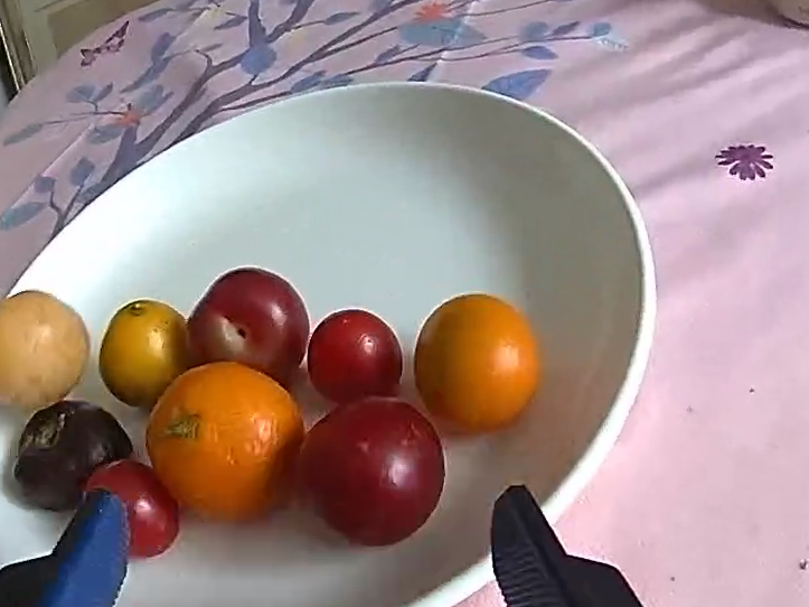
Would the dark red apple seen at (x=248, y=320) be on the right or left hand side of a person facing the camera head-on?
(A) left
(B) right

B

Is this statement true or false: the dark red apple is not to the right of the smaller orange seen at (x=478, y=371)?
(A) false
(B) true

B

